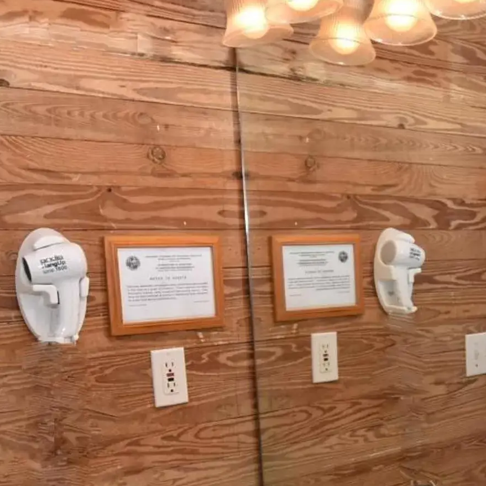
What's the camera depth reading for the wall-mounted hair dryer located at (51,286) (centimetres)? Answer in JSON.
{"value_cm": 113.9}
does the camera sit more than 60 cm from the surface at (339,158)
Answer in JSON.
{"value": true}
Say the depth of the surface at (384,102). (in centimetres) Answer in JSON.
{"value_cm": 115.4}
